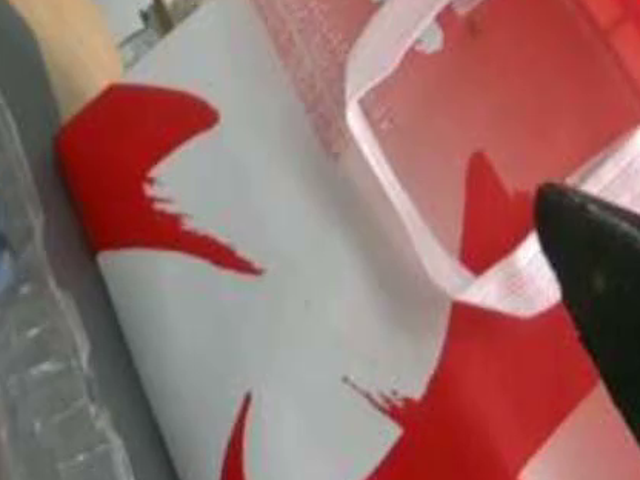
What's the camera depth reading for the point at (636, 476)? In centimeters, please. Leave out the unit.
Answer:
37.5
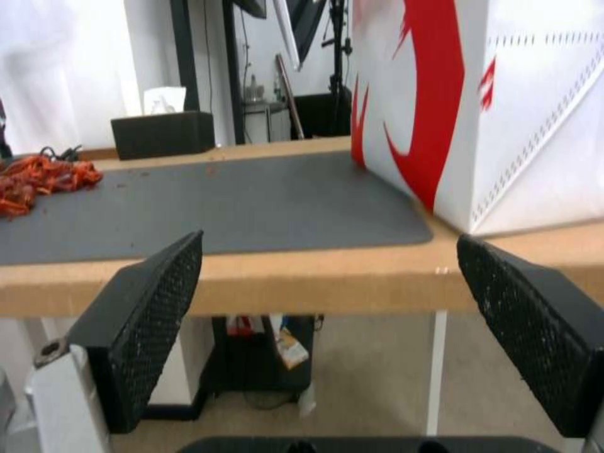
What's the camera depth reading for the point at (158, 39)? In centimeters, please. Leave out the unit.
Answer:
93.7
